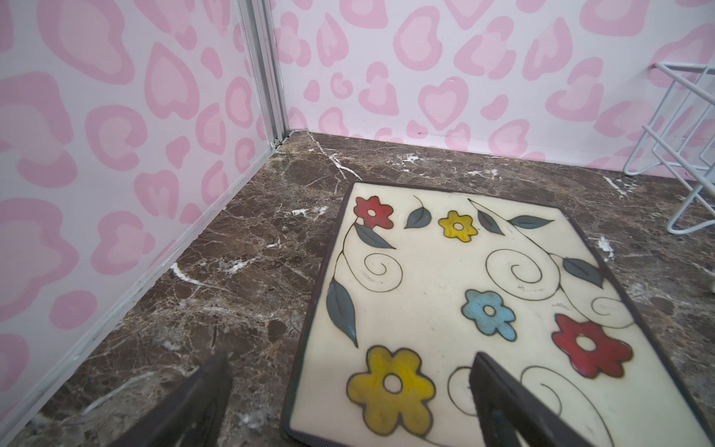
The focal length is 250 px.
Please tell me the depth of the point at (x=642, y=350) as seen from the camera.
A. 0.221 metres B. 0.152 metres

B

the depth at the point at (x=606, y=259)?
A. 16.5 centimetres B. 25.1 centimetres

B

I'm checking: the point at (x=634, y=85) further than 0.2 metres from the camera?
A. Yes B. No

A

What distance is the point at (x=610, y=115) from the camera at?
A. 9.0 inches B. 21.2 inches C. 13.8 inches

C

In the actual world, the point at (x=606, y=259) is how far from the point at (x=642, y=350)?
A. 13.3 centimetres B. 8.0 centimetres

A

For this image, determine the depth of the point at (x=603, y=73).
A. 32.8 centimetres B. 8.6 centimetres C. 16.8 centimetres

A

